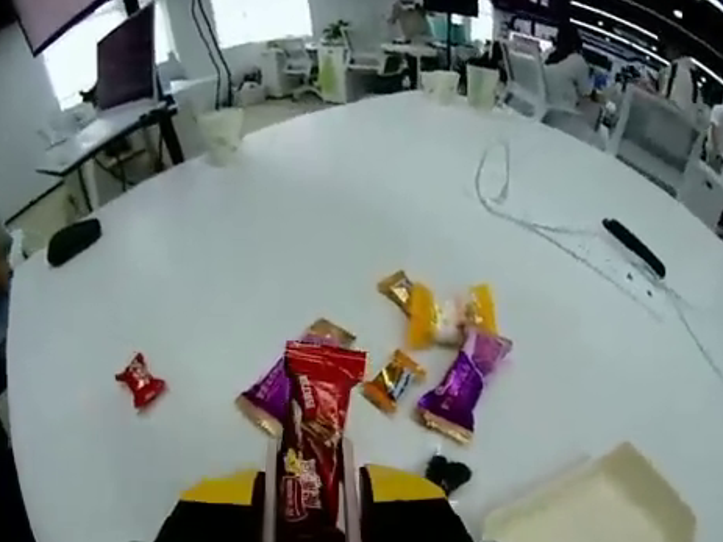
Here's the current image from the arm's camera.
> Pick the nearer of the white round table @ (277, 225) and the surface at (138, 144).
the white round table @ (277, 225)
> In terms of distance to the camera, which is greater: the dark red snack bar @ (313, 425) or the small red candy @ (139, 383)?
the small red candy
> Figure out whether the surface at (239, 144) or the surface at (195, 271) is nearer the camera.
the surface at (195, 271)
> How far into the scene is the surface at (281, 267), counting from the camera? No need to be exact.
12 inches
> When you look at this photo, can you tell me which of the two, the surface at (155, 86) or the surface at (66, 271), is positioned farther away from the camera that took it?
the surface at (155, 86)
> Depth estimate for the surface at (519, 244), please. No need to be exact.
13 inches
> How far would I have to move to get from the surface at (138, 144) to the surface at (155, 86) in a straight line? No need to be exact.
121 inches
